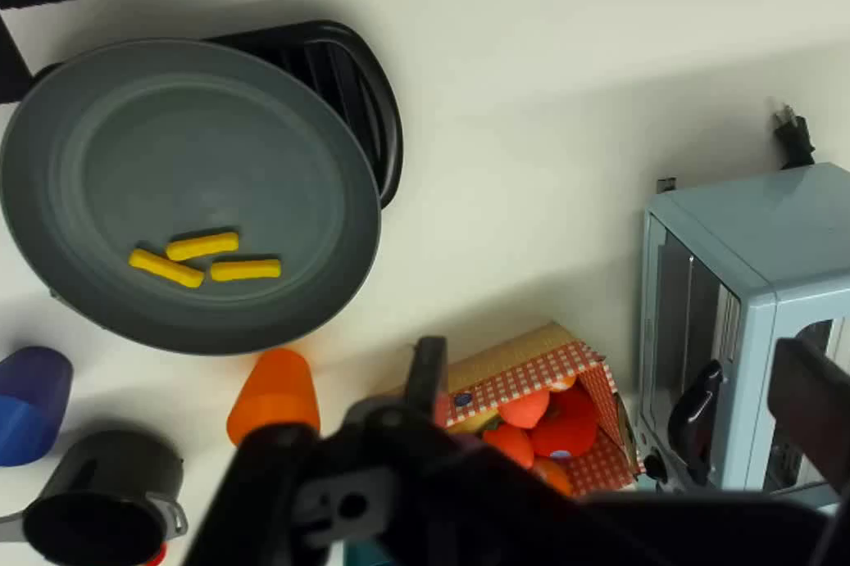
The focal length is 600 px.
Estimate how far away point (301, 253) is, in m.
0.492
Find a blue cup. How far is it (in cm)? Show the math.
Pixel: (15, 399)
Endpoints: (18, 350), (18, 464)
Size in pixels = 464 - 350 = 114 px
Real size ~ 9.4 cm
Distance from the camera = focal length * real size / size in pixels = 600 * 9.4 / 114 = 49.5 cm
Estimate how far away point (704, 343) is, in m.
0.493
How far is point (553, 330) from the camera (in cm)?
60.1
